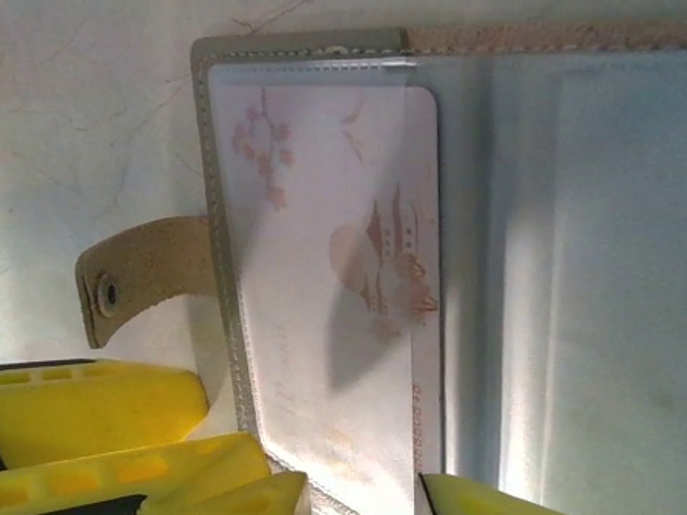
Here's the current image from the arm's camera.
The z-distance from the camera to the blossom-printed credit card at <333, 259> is 112 mm.
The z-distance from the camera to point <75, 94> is 185 mm.
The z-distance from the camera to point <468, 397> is 97 mm.
